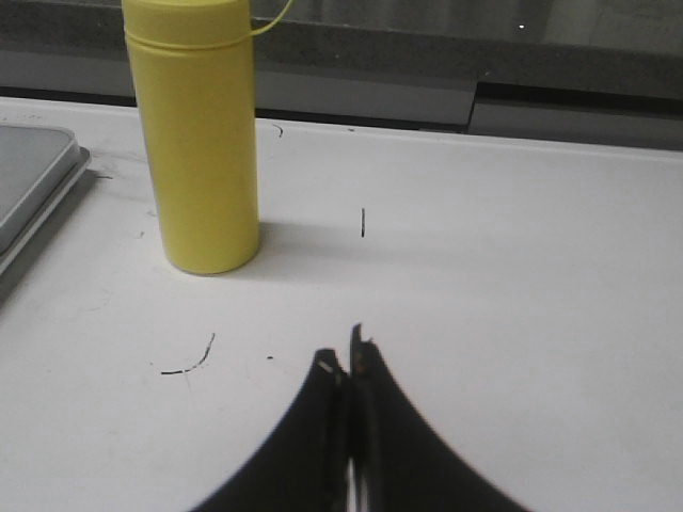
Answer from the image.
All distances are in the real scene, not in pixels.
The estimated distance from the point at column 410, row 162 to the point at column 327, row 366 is 394 millimetres.
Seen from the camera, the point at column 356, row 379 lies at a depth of 96 millimetres.
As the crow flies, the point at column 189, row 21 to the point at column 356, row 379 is 206 millimetres.
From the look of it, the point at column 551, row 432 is 264 millimetres from the camera.
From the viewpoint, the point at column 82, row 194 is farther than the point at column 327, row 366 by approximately 297 millimetres.
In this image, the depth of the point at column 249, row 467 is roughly 71 millimetres.
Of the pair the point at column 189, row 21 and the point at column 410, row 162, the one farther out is the point at column 410, row 162.
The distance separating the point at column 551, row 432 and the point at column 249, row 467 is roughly 235 millimetres.
